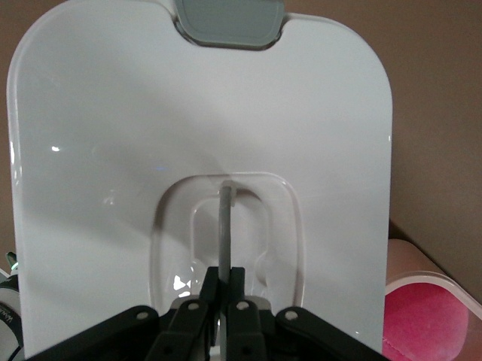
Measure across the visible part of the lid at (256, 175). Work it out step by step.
Actual size: about 22.8 cm
Edge pixels: (11, 179), (390, 173)
Size in the image = sqrt((390 - 11)^2 + (179 - 173)^2) = 379 px
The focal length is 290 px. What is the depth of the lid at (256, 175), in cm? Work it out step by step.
Depth = focal length * actual size / size in the image = 290 * 22.8 / 379 = 17.4 cm
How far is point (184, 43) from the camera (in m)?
0.170
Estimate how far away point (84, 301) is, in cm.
17.0
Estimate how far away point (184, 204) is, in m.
0.186
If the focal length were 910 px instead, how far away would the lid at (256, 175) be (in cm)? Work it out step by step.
Depth = focal length * actual size / size in the image = 910 * 22.8 / 379 = 54.7 cm
